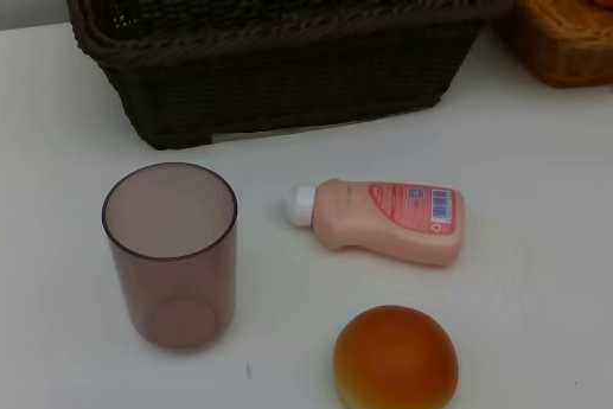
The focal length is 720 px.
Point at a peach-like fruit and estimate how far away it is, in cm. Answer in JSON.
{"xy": [396, 366], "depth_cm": 37.5}
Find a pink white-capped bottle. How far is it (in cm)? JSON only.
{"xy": [382, 218], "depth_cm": 45.1}
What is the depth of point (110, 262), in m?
0.470
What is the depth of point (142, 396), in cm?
41.2
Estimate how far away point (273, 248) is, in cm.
47.8
